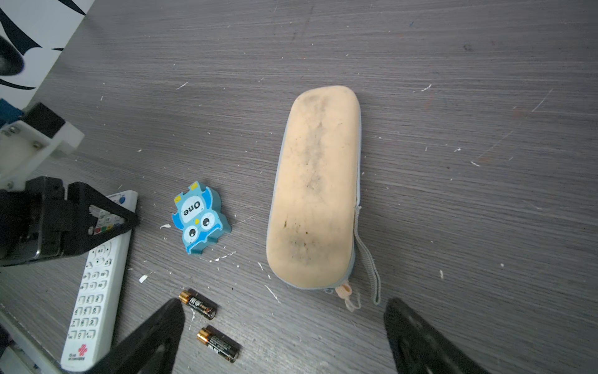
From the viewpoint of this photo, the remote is 22.0 centimetres away.
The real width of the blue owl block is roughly 5.2 centimetres.
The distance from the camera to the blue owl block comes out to 23.0 centimetres.
